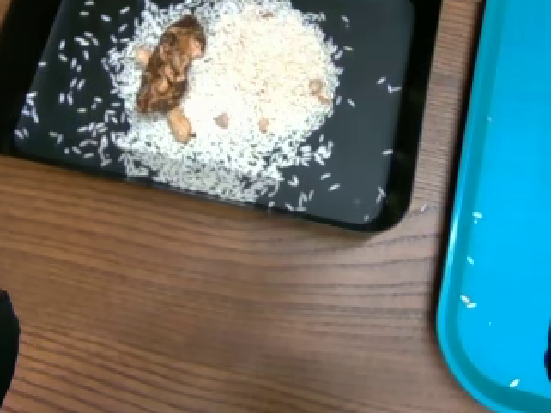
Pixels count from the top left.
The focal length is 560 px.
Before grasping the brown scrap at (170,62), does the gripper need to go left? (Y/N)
Y.
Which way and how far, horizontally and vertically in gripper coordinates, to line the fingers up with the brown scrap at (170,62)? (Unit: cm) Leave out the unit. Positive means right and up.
[-7.4, -5.2]
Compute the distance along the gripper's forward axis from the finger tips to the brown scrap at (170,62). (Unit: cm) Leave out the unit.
27.2
